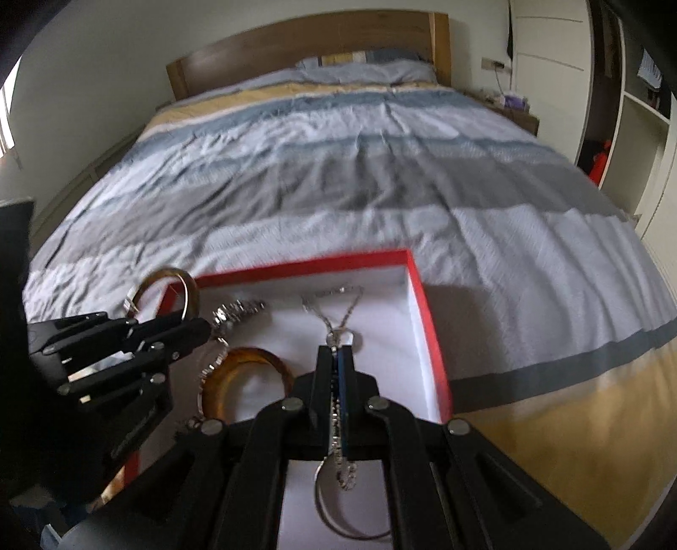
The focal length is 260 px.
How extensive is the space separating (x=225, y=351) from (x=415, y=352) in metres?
0.144

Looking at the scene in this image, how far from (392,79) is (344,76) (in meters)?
0.246

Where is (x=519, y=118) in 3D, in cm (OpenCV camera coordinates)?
(107.1, -96.5, 97.6)

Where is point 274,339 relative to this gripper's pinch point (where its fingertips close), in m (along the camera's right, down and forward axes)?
(-0.046, 0.005, 0.061)

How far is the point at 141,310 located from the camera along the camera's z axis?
23.2 centimetres

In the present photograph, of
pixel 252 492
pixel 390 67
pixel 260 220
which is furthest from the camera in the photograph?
pixel 390 67

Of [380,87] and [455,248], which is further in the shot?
[380,87]

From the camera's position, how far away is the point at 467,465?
49 mm

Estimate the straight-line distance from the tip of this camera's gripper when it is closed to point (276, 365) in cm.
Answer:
5.9

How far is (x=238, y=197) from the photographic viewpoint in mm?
338

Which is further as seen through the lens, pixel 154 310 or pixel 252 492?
pixel 154 310

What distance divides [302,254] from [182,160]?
0.566 m

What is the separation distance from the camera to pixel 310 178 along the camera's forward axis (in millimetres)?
336

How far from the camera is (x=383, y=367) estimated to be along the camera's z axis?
16.7 centimetres

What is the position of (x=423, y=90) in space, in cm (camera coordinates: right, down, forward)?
(36.3, -79.6, 79.6)

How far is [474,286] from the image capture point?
0.191m

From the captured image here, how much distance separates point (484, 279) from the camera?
0.194 m

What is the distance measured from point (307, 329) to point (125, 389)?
5.30 inches

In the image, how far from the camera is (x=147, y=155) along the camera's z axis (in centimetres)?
75.2

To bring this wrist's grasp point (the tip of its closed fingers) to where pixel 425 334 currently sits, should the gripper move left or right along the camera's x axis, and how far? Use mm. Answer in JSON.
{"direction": "right", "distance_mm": 54}

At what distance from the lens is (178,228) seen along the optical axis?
0.316m

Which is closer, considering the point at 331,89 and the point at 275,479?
the point at 275,479

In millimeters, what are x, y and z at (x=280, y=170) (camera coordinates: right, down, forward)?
(-85, -178, 372)

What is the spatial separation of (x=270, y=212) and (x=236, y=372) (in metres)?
0.194

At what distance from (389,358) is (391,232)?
122mm

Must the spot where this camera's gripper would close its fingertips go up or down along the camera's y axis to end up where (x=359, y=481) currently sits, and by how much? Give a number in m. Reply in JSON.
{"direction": "down", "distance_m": 0.081}

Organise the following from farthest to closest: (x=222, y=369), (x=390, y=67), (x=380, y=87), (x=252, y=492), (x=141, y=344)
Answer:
(x=390, y=67) → (x=380, y=87) → (x=222, y=369) → (x=141, y=344) → (x=252, y=492)
